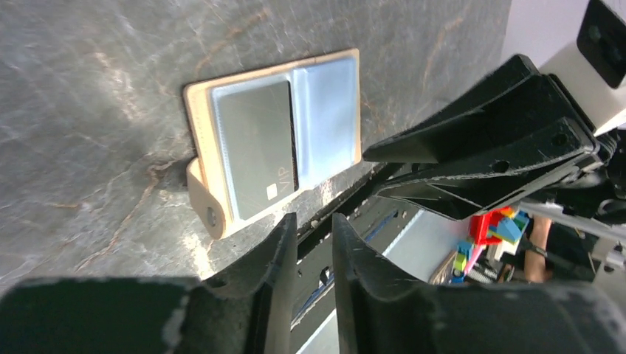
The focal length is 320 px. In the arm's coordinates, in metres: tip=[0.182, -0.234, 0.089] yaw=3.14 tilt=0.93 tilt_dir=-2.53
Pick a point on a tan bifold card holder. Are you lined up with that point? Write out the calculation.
Tan bifold card holder: at (274, 116)
Where the gripper would land, going straight down: (222, 175)
Gap right in the picture ≈ 0.041 m
Gap up in the picture ≈ 0.031 m
Picture right, in the arm's axes = (cos(yaw), sin(yaw)) = (cos(3.14), sin(3.14)) = (-1.000, 0.002)
Picture up, in the arm's axes = (-sin(yaw), cos(yaw)) = (-0.002, -1.000)
Move = gap right · picture right + gap up · picture up = 0.041 · (-1.000, 0.002) + 0.031 · (-0.002, -1.000) = (-0.041, -0.031) m
New position = tip + move = (0.182, -0.234) + (-0.041, -0.031) = (0.141, -0.265) m
Length of the move = √((-0.041)² + (-0.031)²) = 0.051 m
Lined up (within 0.02 m)? 0.051 ≥ 0.02, so no
